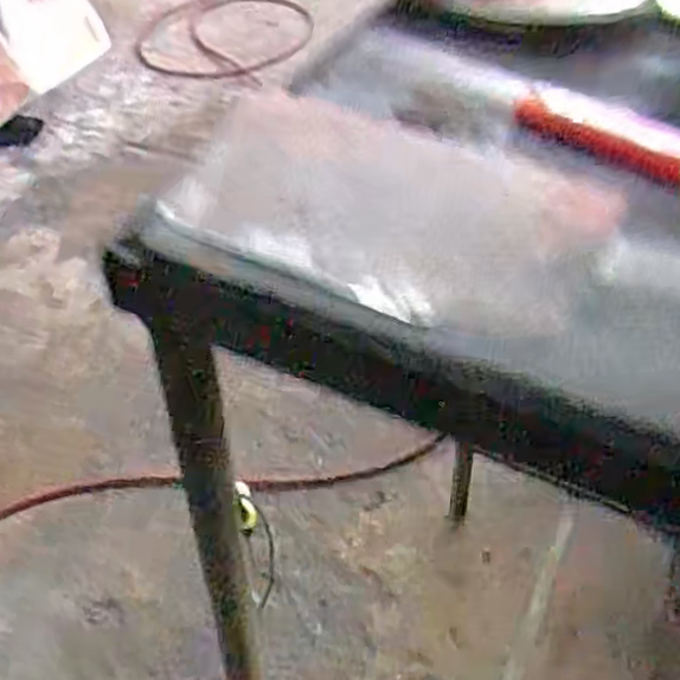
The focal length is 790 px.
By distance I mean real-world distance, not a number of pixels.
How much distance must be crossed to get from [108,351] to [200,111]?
0.937 metres

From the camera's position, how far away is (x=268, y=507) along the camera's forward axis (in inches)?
50.65

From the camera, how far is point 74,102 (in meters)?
2.207

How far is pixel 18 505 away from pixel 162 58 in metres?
1.641

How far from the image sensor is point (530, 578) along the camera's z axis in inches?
45.22

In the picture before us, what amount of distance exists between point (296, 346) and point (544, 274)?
88mm

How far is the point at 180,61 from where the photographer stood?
8.163 ft

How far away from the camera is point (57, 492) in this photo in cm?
135.7

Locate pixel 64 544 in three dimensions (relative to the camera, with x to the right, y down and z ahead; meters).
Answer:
(-0.438, 0.325, 1.280)

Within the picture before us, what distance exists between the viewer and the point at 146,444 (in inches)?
54.99

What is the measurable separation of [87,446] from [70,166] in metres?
0.986

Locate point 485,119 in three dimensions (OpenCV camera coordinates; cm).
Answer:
(6.3, -9.5, 33.8)

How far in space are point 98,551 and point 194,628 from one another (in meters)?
0.216

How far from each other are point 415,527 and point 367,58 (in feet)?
3.176

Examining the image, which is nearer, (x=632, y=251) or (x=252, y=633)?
(x=632, y=251)

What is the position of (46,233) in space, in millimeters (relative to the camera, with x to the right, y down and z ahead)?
(-683, -247, 1859)

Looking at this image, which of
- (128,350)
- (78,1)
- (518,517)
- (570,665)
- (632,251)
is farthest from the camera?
(78,1)

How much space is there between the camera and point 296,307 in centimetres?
27.1

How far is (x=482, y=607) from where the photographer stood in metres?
1.147

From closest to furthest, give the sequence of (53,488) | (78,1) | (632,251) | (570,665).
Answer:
(632,251) < (570,665) < (53,488) < (78,1)

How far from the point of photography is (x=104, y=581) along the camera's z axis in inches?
48.16
